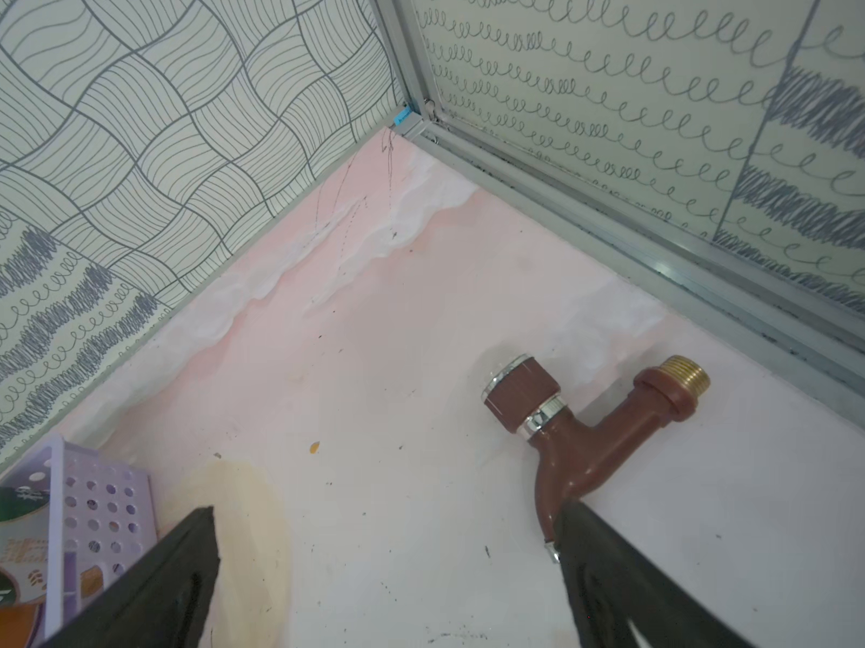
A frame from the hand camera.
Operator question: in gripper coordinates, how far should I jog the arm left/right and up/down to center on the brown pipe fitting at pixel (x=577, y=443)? Move 96 millimeters to the right and 46 millimeters down.
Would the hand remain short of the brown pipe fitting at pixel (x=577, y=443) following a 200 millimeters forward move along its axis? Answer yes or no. no
